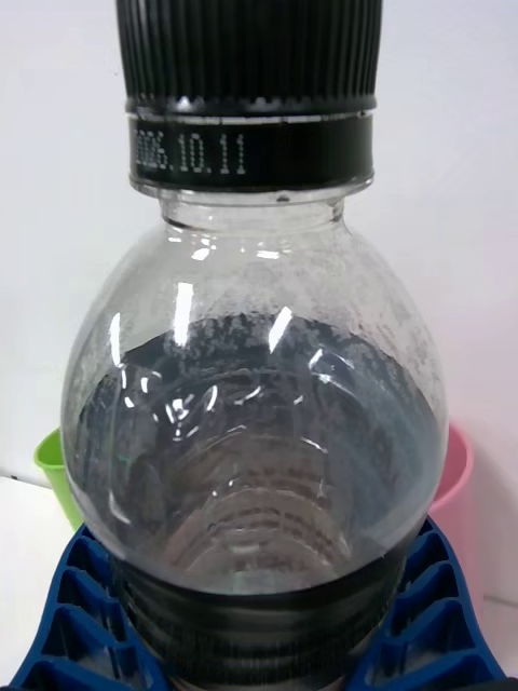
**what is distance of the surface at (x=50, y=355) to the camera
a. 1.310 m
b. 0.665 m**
b.

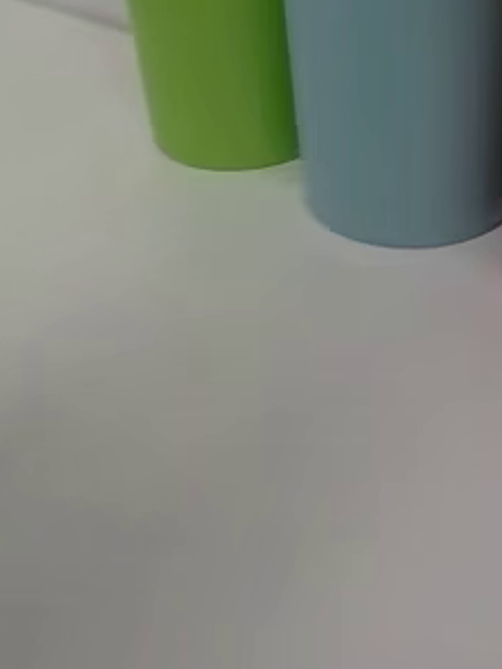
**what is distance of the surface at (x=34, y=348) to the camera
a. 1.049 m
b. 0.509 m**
b.

